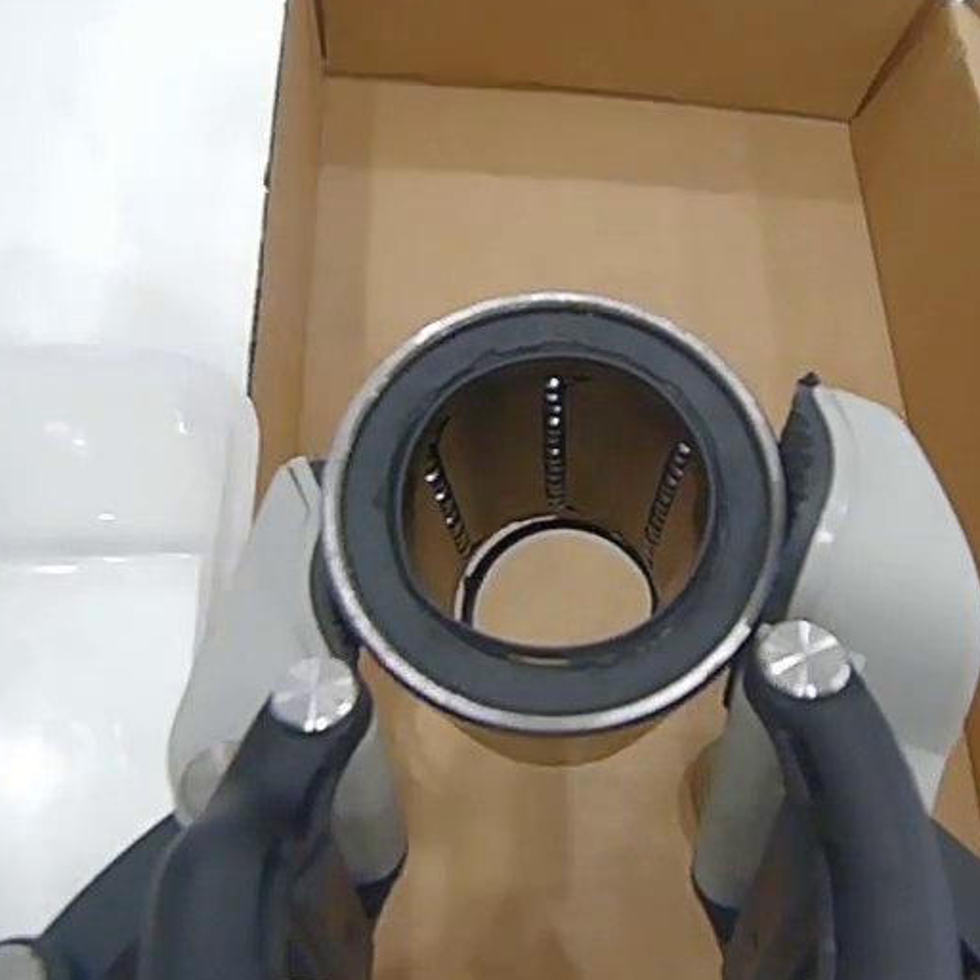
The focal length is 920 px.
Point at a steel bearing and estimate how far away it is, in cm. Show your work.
Pixel: (556, 339)
Edges: (323, 519), (786, 519)
Size in pixels = 786 - 323 = 463 px
Physical size ≈ 5.2 cm
Depth = focal length · physical size / size in pixels = 920 · 5.2 / 463 = 10.3 cm
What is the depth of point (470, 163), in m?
0.322
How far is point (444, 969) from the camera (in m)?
0.229
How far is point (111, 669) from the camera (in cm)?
24.5
